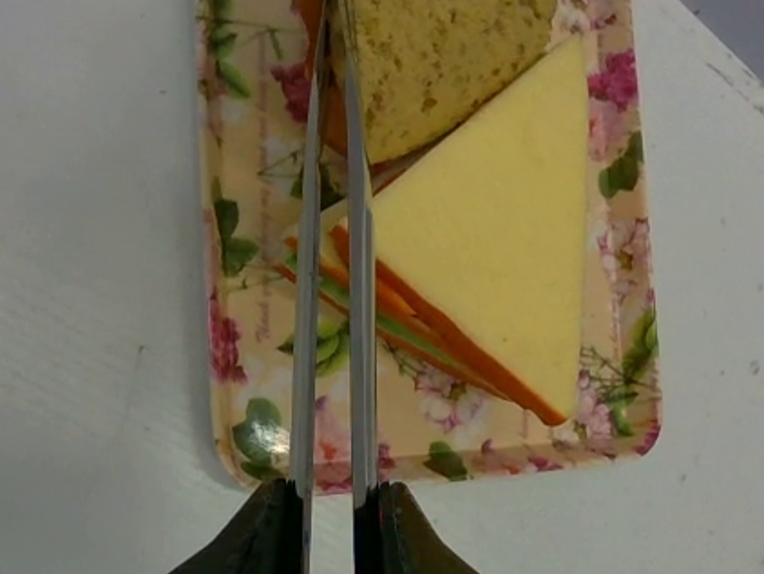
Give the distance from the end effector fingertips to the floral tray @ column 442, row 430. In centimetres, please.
15.2cm
